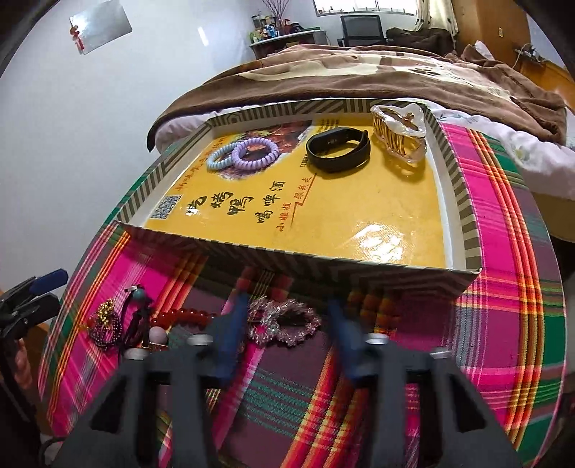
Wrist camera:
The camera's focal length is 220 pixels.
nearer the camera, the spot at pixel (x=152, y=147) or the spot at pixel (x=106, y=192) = The spot at pixel (x=152, y=147)
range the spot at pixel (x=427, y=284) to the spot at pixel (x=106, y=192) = 1466 millimetres
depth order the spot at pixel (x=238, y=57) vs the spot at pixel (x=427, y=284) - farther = The spot at pixel (x=238, y=57)
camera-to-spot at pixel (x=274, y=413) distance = 94 millimetres
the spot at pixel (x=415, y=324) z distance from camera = 104 millimetres
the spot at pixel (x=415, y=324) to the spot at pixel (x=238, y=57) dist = 2459 millimetres
